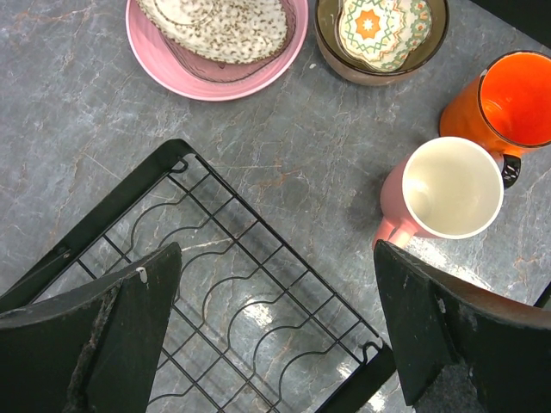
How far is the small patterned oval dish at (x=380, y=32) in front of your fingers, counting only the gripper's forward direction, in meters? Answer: 0.301 meters
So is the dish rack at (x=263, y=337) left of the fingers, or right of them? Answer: left
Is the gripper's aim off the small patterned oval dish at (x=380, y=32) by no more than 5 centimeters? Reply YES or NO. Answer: NO
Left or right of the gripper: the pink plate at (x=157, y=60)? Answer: left
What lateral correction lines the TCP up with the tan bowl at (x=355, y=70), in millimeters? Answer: right 74 millimeters
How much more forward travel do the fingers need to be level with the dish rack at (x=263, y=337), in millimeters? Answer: 38 millimeters
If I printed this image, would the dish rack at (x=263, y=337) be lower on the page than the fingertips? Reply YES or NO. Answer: YES
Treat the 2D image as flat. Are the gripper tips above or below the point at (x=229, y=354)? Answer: above
